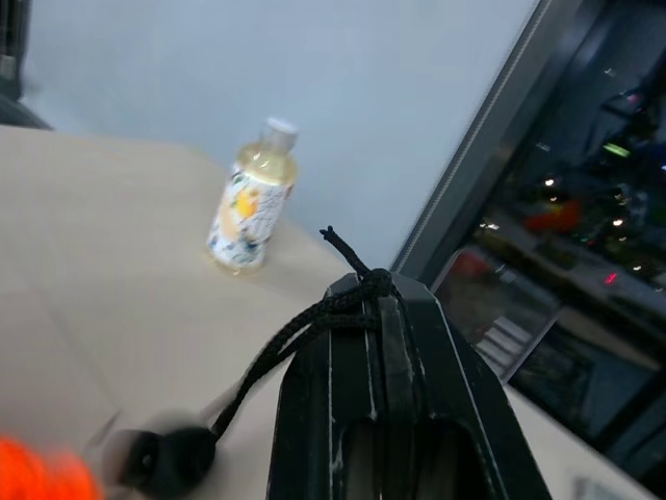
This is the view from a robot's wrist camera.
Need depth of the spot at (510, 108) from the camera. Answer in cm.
Depth: 60.4 cm.
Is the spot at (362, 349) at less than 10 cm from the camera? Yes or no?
yes
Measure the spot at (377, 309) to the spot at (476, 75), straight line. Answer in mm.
About 639 mm.
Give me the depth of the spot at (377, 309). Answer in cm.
Close to 7.2 cm.
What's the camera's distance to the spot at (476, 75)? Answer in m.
It's roughly 0.610 m from the lens.
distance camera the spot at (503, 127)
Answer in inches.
Roughly 24.3 in from the viewpoint.
